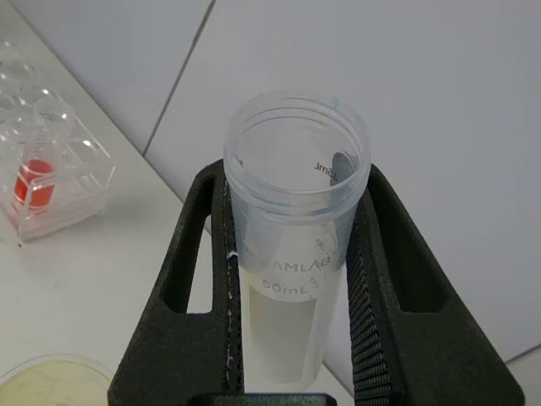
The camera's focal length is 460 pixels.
Input: Based on this photo, what's the distance between pixel (453,10) and pixel (236,74)?
1. 7.8in
2. 15.9in
Output: 1.
Input: Identify whichever of pixel (242,89) and pixel (221,247) lies farther from the camera.
1. pixel (242,89)
2. pixel (221,247)
Output: 1.
Input: Pixel (155,252) and pixel (12,266): which one is nearer to the camera?
1. pixel (12,266)
2. pixel (155,252)
Output: 1.
Input: How far away does pixel (453,10) sit from the point where this was shot?
1. 17.9in
2. 12.4in
Output: 2.
Input: For this image, determine the depth of pixel (443,327).
1. 2.9in
2. 6.3in
3. 4.3in
Output: 3.
Input: Estimate depth: pixel (236,74).
1. 17.0in
2. 9.2in
Output: 1.
